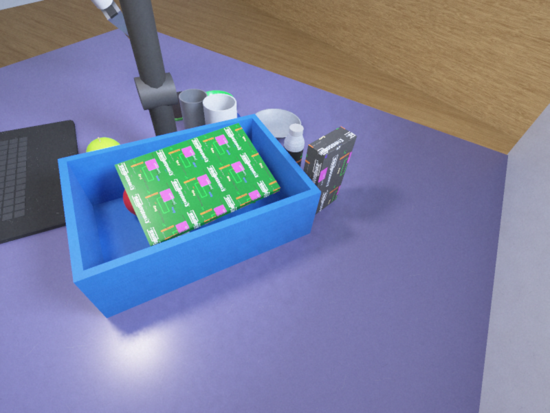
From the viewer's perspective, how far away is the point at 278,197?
660mm

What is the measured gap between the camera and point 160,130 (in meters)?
0.64

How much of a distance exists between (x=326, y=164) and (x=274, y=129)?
13.48 inches

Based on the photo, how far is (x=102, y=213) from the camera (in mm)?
600

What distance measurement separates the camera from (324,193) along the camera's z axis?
60.1 centimetres

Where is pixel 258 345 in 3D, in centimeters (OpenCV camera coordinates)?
(-2.6, 21.2, 46.0)

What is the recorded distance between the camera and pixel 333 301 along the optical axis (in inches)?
20.30

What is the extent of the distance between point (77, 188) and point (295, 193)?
0.39m

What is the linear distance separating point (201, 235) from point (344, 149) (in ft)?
0.96

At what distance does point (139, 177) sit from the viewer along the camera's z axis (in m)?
0.51

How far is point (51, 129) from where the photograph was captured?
0.74 meters

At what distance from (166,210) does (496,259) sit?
632 mm

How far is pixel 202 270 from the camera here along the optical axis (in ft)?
1.67

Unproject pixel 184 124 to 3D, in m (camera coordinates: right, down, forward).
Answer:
(-0.231, -0.210, 0.771)

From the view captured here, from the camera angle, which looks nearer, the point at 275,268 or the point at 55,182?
the point at 275,268

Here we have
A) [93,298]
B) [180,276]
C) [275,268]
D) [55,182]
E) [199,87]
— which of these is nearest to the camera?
[93,298]

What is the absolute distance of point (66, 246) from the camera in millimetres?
548

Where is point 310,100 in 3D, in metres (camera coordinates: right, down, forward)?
(0.111, -0.334, 0.948)

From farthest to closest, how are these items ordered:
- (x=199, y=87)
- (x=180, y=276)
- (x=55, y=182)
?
(x=199, y=87) → (x=55, y=182) → (x=180, y=276)

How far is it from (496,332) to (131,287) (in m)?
0.57

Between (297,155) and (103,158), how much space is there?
38.3cm

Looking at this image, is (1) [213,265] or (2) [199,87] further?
(2) [199,87]

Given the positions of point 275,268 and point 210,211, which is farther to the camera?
point 275,268
